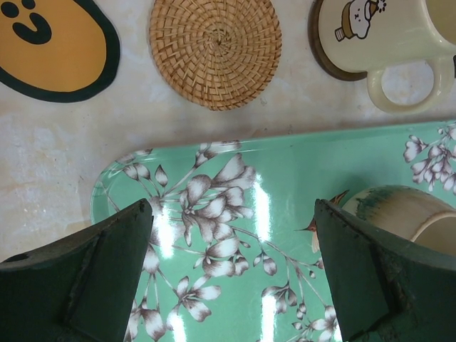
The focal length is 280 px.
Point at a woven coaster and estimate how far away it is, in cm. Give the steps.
Position in the image: (216, 48)
Endpoints: (152, 55), (280, 55)
Size in the image = 280 - 152 = 128 px
Actual size ≈ 10.5 cm
Depth = focal length × actual size / size in the image = 280 × 10.5 / 128 = 23.0 cm
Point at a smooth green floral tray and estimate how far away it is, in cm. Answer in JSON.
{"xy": [233, 272], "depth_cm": 26.4}
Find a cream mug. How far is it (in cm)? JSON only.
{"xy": [369, 35], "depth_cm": 19.5}
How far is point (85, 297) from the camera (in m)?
0.084
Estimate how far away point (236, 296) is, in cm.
27.0
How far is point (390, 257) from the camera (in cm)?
7.6
